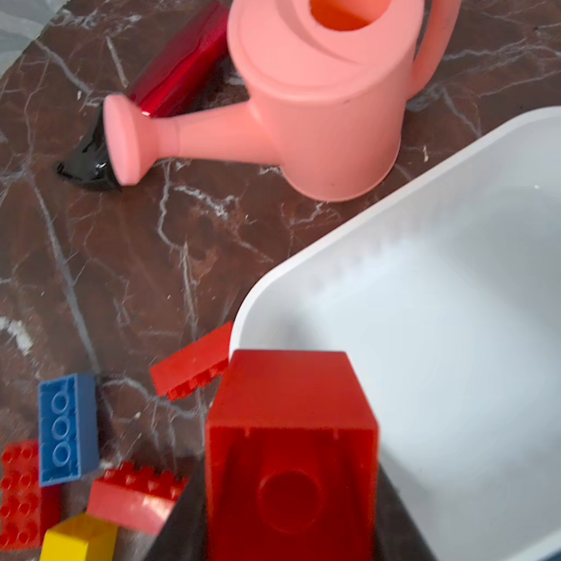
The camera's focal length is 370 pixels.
In a y-up frame laid over the photo, is the y component of the offset vector from the blue brick @ (69,455) toward the yellow lego @ (80,542) negative or positive?
Answer: negative
Looking from the bottom of the picture upward, is the yellow lego @ (80,542) seen earlier than the blue brick @ (69,455)?
Answer: yes
